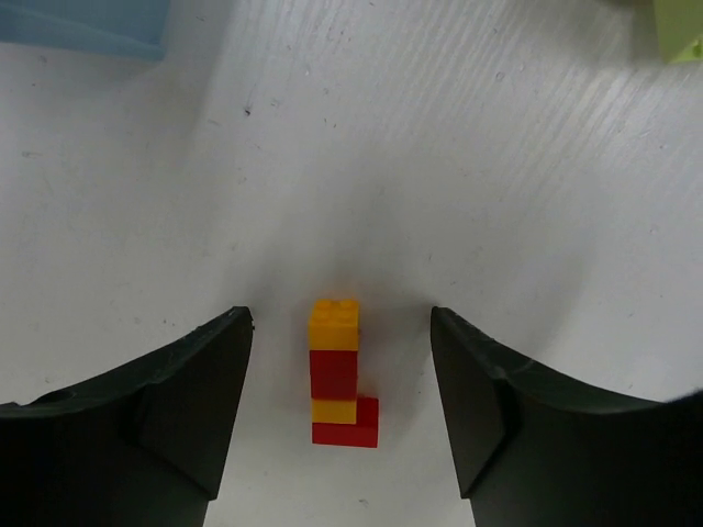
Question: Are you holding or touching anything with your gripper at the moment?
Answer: No, the gripper's fingers are open and not touching anything.

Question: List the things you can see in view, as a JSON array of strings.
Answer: ["stack of red and yellow toy bricks", "light blue object at the top left edge", "light green object at the top right edge", "pale scuffed surface", "two dark gripper fingers"]

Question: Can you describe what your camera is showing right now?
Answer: A small stack of red and yellow toy bricks sits between two dark gripper fingers over a pale, scuffed surface, with parts of a light blue object and a light green object at the top corners.

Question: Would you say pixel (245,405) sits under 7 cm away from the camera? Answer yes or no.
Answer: no

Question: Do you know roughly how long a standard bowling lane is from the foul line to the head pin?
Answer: About 18 metres (60 feet).

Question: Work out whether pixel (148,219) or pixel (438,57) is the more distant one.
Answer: pixel (148,219)

